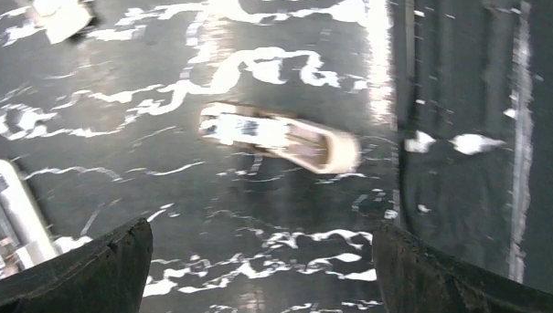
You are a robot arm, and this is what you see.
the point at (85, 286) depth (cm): 9.2
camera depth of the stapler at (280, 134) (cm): 24.1
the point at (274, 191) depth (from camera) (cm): 27.2
